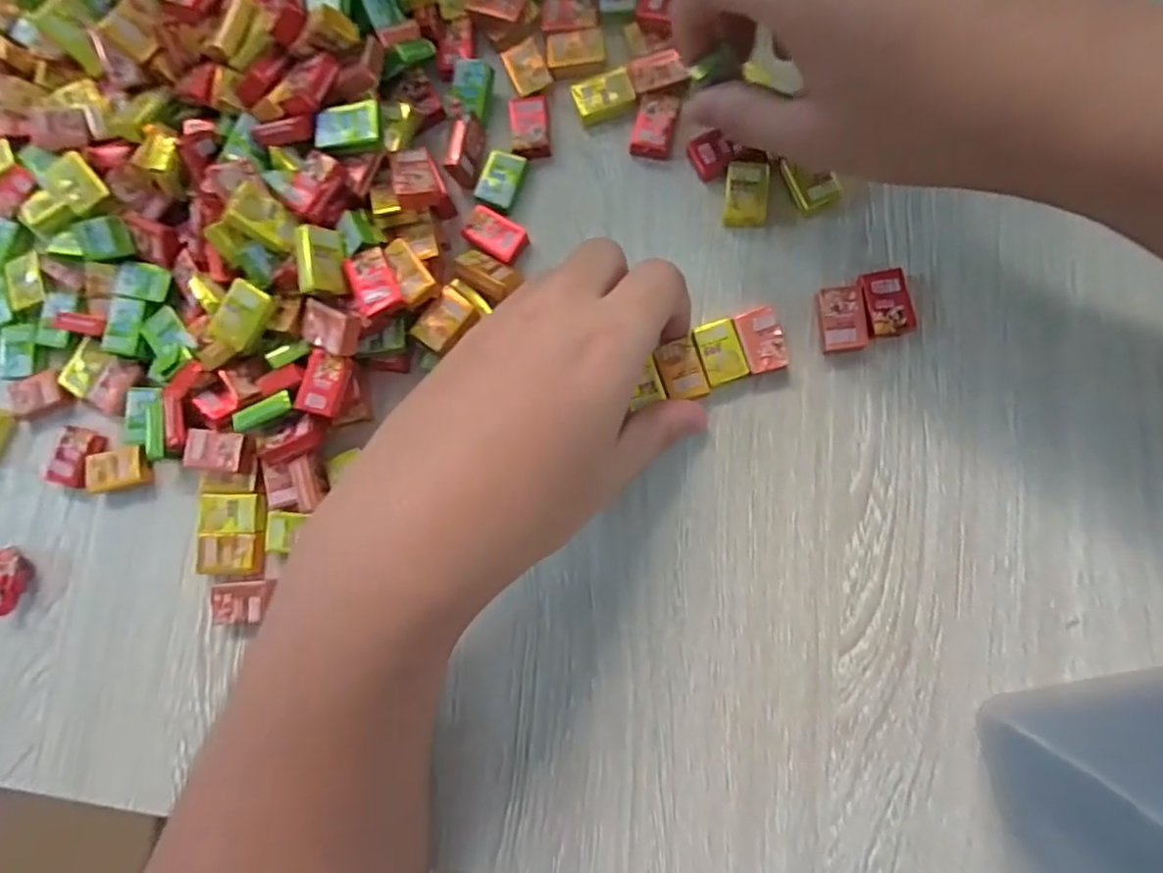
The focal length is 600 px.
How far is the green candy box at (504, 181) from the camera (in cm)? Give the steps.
Edges: (512, 153), (490, 206)
Physical size ≈ 2.6 cm
Size in pixels = √((512 − 490)² + (206 − 153)²) = 57 px
Distance from the camera = focal length × physical size ÷ size in pixels = 600 × 2.6 ÷ 57 = 27.4 cm
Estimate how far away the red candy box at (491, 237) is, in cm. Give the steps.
Edges: (469, 214), (526, 246)
Physical size ≈ 2.9 cm
Size in pixels = √((526 − 469)² + (246 − 214)²) = 65 px
Distance from the camera = focal length × physical size ÷ size in pixels = 600 × 2.9 ÷ 65 = 26.8 cm
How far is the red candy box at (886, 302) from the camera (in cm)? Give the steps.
Edges: (880, 270), (896, 336)
Physical size ≈ 2.8 cm
Size in pixels = √((896 − 880)² + (336 − 270)²) = 68 px
Distance from the camera = focal length × physical size ÷ size in pixels = 600 × 2.8 ÷ 68 = 24.7 cm
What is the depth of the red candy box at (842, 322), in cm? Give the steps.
Edges: (837, 286), (846, 351)
Physical size ≈ 2.7 cm
Size in pixels = √((846 − 837)² + (351 − 286)²) = 66 px
Distance from the camera = focal length × physical size ÷ size in pixels = 600 × 2.7 ÷ 66 = 24.5 cm
